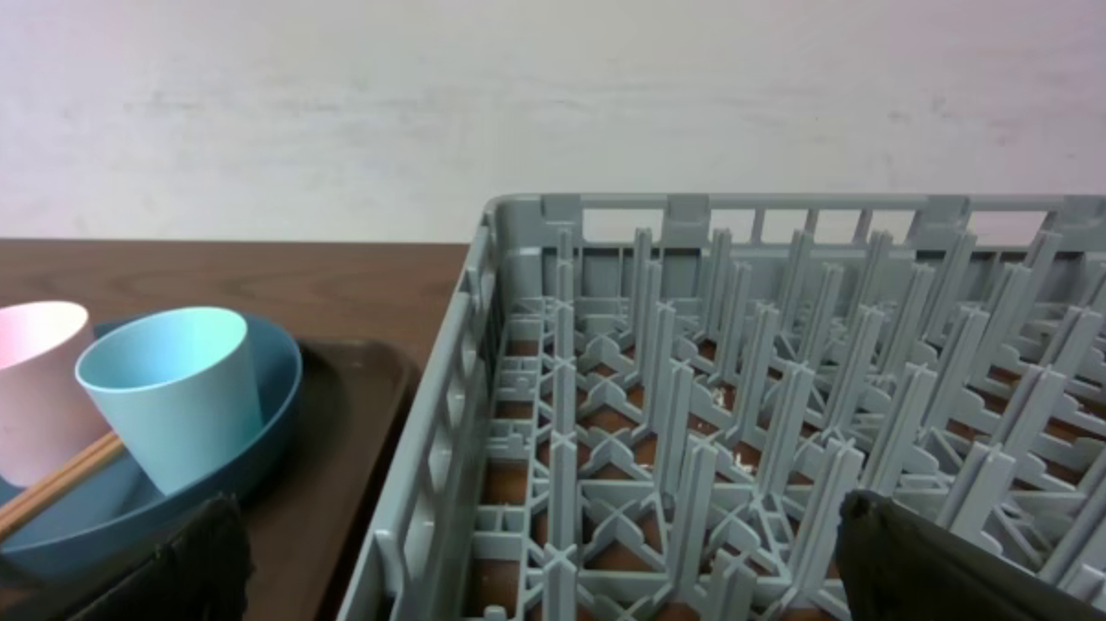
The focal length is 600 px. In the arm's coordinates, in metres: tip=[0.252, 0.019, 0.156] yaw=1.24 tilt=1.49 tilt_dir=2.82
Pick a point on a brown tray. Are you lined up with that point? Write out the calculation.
Brown tray: pixel (311, 504)
Spot straight below the gripper: below the image
Gap right in the image ≈ -0.128 m
Gap up in the image ≈ 0.169 m
Image right, in the arm's axes = (cos(yaw), sin(yaw)) = (cos(1.24), sin(1.24)) = (0.325, 0.946)
Image up, in the arm's axes = (-sin(yaw), cos(yaw)) = (-0.946, 0.325)
Move = gap right × image right + gap up × image up = -0.128 × (0.325, 0.946) + 0.169 × (-0.946, 0.325) = (-0.201, -0.066) m
Target = tip + move = (0.252, 0.019) + (-0.201, -0.066) = (0.051, -0.047) m
Length of the move = √((-0.201)² + (-0.066)²) = 0.212 m
Lined up (within 0.02 m)? 0.212 ≥ 0.02, so no
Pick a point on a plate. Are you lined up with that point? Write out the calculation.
Plate: pixel (140, 511)
Spot straight below the gripper: below the image
Gap right in the image ≈ -0.172 m
Gap up in the image ≈ 0.113 m
Image right, in the arm's axes = (cos(yaw), sin(yaw)) = (cos(1.24), sin(1.24)) = (0.325, 0.946)
Image up, in the arm's axes = (-sin(yaw), cos(yaw)) = (-0.946, 0.325)
Move = gap right × image right + gap up × image up = -0.172 × (0.325, 0.946) + 0.113 × (-0.946, 0.325) = (-0.163, -0.126) m
Target = tip + move = (0.252, 0.019) + (-0.163, -0.126) = (0.089, -0.107) m
Length of the move = √((-0.163)² + (-0.126)²) = 0.206 m
Lined up (within 0.02 m)? 0.206 ≥ 0.02, so no
